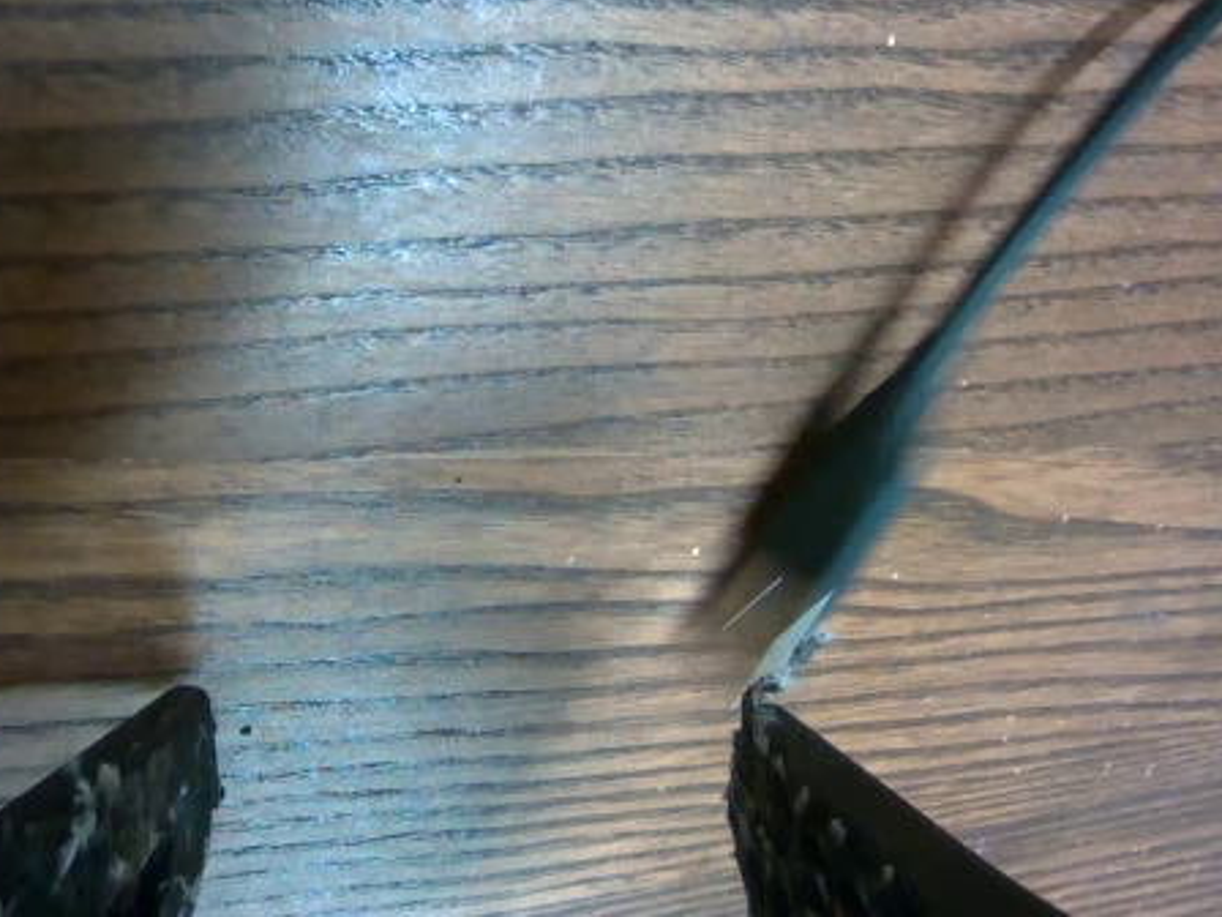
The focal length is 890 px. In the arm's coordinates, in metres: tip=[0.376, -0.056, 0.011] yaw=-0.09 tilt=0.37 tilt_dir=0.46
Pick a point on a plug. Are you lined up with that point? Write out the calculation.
Plug: pixel (852, 481)
Spot straight below the gripper: (427, 648)
Offset right in the picture ≈ 0.064 m
Offset up in the picture ≈ 0.017 m
Picture right, in the arm's axes = (cos(yaw), sin(yaw)) = (cos(-0.09), sin(-0.09)) = (0.996, -0.090)
Picture up, in the arm's axes = (-sin(yaw), cos(yaw)) = (0.090, 0.996)
Move = offset right * picture right + offset up * picture up = 0.064 * (0.996, -0.090) + 0.017 * (0.090, 0.996) = (0.065, 0.011) m
Target = tip + move = (0.376, -0.056) + (0.065, 0.011) = (0.441, -0.045) m
Distance to move = sqrt(0.065^2 + 0.011^2) = 0.066 m
Lined up (within 0.02 m)? 0.066 >= 0.02, so no
